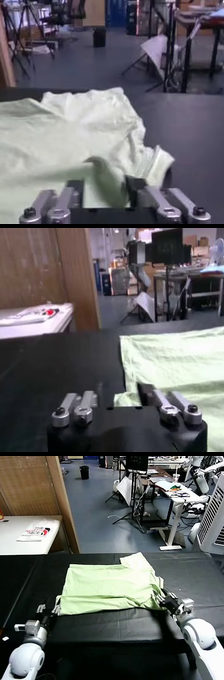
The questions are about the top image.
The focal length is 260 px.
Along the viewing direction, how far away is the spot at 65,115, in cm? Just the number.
41.5
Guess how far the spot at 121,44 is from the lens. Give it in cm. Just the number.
526.5
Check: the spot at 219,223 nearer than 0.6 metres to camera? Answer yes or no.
yes
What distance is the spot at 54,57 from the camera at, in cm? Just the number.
444.9
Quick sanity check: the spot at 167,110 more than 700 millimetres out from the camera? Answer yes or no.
no
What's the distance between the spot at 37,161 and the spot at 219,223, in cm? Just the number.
20.4
